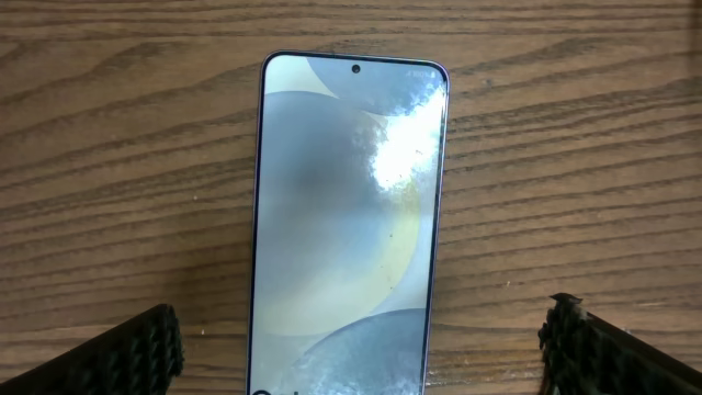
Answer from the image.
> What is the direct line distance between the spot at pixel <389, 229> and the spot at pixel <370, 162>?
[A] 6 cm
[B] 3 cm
[B]
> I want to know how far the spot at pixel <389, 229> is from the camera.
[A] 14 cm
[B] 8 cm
[A]
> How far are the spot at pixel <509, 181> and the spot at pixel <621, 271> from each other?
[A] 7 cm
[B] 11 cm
[A]
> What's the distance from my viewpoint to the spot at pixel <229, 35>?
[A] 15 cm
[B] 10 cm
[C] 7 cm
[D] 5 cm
[A]
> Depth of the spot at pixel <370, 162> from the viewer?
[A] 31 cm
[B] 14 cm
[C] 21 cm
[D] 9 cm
[B]
